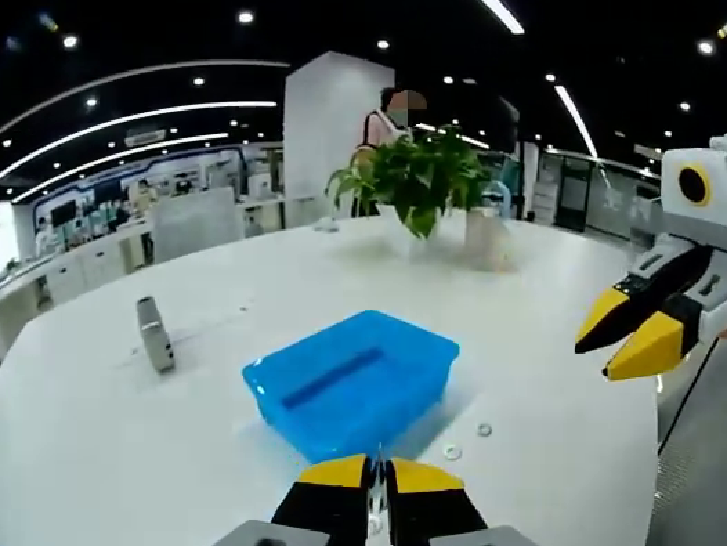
Operator: In three-dimensional space, how far apart are the spot at (x=278, y=490) and the spot at (x=357, y=89), in mm? Roughly is fine.
Robot: 3803 millimeters
Operator: Based on this photo, what's the distance between the spot at (x=256, y=346) and the spot at (x=169, y=299), in mm? Roughly is fine.
Robot: 319 millimeters
Operator: Pick the farther one: the spot at (x=256, y=346) or the spot at (x=278, y=490).
Robot: the spot at (x=256, y=346)
Operator: depth check: the spot at (x=409, y=422) vs the spot at (x=357, y=89), which is farther
Robot: the spot at (x=357, y=89)
Operator: Checking: how far is the spot at (x=572, y=156) from the spot at (x=525, y=507), in mm? Roughly is fine.
Robot: 6353 millimeters
